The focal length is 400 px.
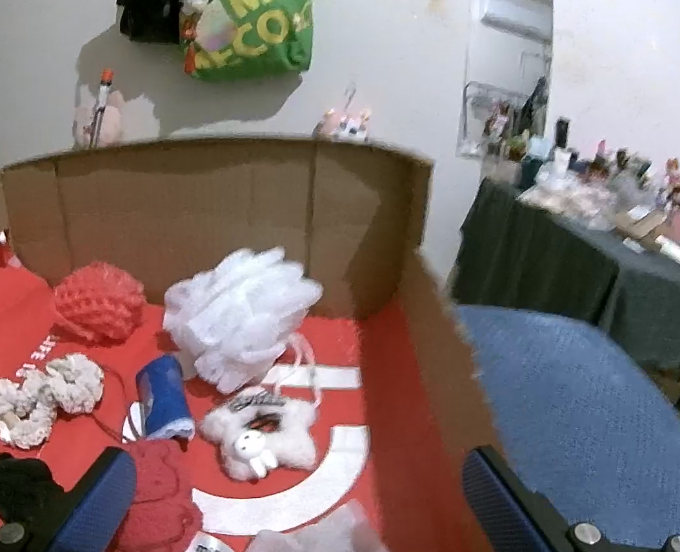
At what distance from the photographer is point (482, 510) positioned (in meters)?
0.087

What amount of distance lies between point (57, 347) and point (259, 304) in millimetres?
172

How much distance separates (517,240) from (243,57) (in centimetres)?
80.6

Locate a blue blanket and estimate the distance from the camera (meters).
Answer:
[586, 405], 0.247 meters

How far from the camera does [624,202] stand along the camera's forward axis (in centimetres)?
80.6

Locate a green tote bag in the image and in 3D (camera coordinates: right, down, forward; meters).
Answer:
[254,19], at (-0.184, -0.639, 0.804)

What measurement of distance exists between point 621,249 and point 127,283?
0.805m

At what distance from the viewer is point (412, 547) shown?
0.133 meters

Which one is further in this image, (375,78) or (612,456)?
(375,78)

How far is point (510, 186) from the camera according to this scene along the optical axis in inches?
41.15

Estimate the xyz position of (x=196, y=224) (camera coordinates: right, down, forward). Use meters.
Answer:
(-0.106, -0.041, 0.282)

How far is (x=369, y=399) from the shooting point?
0.757 feet

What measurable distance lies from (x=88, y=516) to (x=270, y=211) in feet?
0.787

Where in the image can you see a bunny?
[260, 438]

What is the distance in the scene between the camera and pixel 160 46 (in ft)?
3.090

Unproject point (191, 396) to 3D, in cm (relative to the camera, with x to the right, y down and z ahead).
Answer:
(-8.8, 7.1, 21.6)

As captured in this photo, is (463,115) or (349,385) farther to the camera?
(463,115)

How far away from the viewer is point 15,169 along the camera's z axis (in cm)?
24.8

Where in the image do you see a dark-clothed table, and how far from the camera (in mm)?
(631, 289), 552 mm

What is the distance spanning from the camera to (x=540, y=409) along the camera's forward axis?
0.241 metres

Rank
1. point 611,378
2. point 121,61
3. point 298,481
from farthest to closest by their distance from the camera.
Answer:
point 121,61 > point 611,378 > point 298,481
